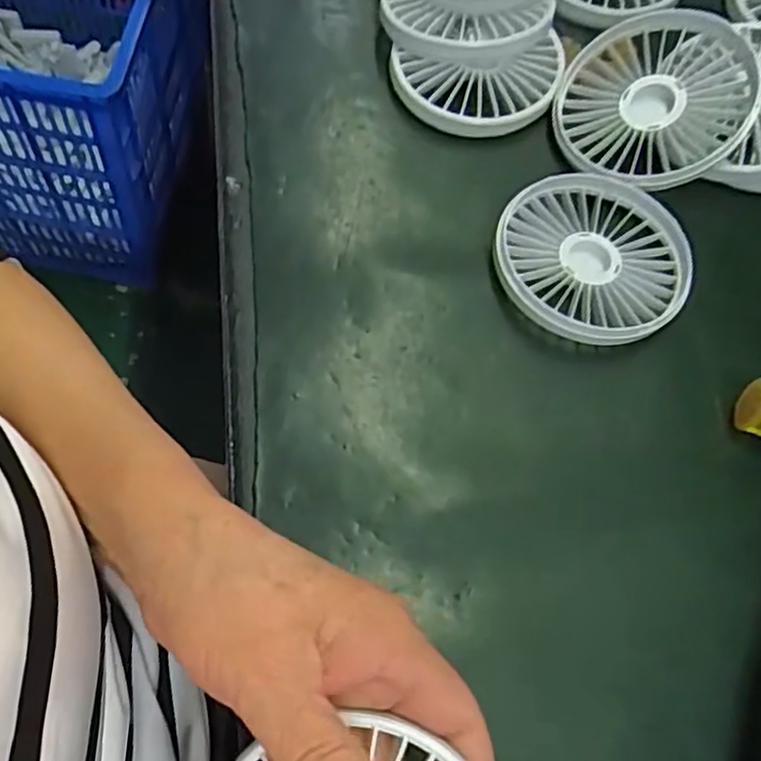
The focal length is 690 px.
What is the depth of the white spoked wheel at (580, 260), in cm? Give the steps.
Endpoints: (491, 256), (692, 256)
Physical span: about 9.4 cm
Apparent span = 692 - 491 = 201 px
Depth = focal length * physical span / apparent span = 690 * 9.4 / 201 = 32.3 cm
